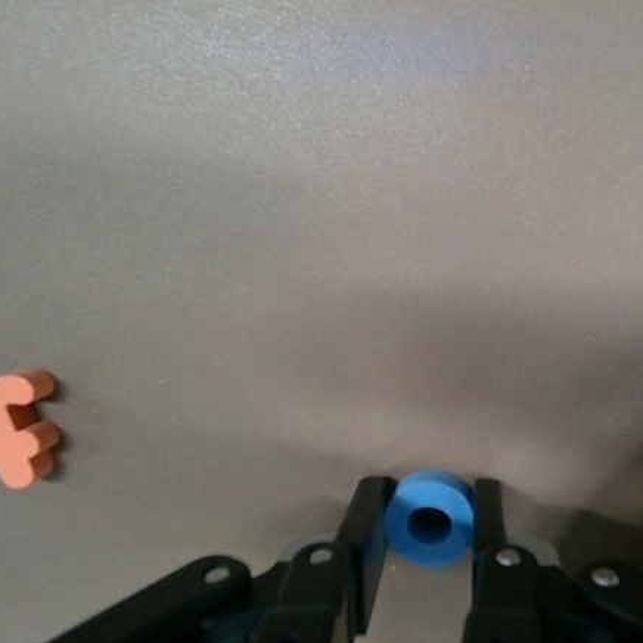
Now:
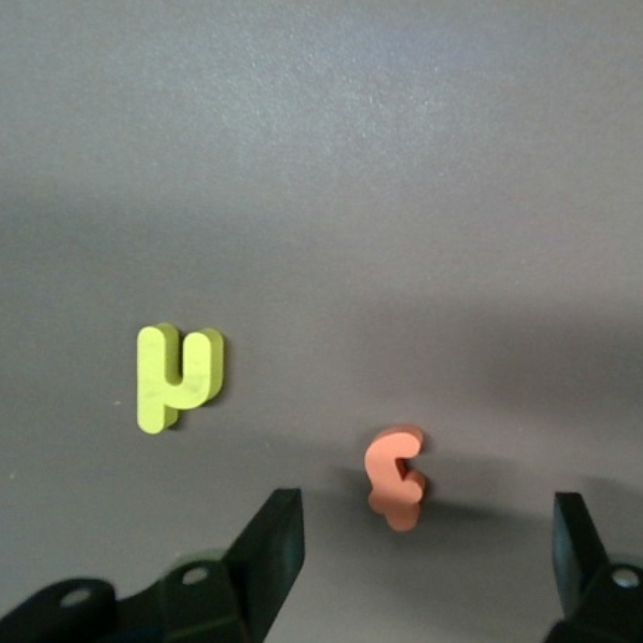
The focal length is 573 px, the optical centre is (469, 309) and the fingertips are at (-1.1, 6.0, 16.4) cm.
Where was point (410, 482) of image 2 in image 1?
[26, 433]
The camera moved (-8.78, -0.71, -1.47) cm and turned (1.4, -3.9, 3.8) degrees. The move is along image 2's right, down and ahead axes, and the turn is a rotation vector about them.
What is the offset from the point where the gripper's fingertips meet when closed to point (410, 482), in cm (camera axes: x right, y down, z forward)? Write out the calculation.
In image 1: (26, 433)
Lens distortion: small
With the camera's turn undone = (26, 433) rotated by (-1.4, 3.9, -3.8) degrees = (92, 468)
Disparity in x = 92 - 410 = -318 px
Pixels from centre = 92 - 469 = -377 px
Depth = (focal length · move right - pixels from centre · move ahead) / disparity = (573 · (-8.78) - (-377) · (-1.47)) / (-318) = (-5030.94 - 554.19) / (-318) = -5585.13 / (-318) = 17.6 cm
Right of the camera = (x - centre x) · depth / focal length = (410 - 469) · 17.6 / 573 = -1.8 cm
Down from the camera = (y - centre y) · depth / focal length = (482 - 309) · 17.6 / 573 = 5.3 cm
Offset = (right, down, depth) - fingertips = (-1.8, 5.3, 17.6) - (-1.1, 6.0, 16.4) = (-0.7, -0.7, 1.2) cm
Between the fingers? maybe
